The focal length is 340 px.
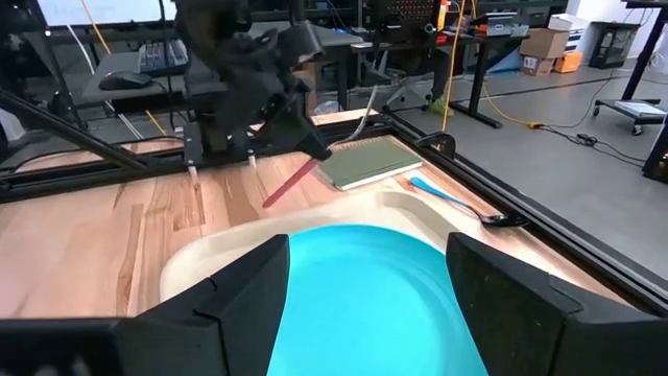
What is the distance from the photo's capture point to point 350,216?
1.659ft

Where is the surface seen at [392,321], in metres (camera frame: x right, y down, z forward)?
(0.052, 0.133, 0.346)

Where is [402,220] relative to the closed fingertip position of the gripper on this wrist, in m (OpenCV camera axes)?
(0.078, 0.026, 0.389)

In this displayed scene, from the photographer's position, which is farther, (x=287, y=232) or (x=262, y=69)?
(x=287, y=232)

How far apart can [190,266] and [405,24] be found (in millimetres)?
2351

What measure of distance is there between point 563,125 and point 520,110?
500 millimetres

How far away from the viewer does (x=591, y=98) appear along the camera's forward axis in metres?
3.96

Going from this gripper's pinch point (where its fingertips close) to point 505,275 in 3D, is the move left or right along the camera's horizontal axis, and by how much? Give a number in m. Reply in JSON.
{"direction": "right", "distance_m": 0.026}

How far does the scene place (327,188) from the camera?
0.58 metres

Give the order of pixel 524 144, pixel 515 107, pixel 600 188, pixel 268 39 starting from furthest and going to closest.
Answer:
1. pixel 515 107
2. pixel 524 144
3. pixel 600 188
4. pixel 268 39

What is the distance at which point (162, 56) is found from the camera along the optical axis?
3.627 feet

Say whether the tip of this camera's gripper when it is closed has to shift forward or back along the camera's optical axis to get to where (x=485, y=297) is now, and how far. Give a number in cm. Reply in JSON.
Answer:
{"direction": "back", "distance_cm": 2.6}

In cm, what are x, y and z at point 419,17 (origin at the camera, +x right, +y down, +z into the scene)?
(52.9, -118.5, 232.5)

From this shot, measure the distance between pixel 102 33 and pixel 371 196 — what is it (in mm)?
3005

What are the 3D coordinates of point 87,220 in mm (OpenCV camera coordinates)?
(-382, 46, 505)

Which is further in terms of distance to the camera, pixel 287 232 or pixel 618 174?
pixel 618 174

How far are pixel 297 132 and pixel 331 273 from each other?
0.17 metres

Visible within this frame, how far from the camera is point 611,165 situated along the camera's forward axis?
2.56 metres

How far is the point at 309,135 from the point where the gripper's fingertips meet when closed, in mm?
281

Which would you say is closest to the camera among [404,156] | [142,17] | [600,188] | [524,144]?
[404,156]

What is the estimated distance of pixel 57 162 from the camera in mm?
653

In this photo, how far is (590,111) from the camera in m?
3.58

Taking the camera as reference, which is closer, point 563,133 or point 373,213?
point 373,213

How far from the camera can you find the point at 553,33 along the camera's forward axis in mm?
4421

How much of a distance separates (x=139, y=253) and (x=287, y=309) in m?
0.23

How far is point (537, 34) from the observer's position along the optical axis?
461.5cm

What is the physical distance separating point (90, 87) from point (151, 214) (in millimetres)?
596
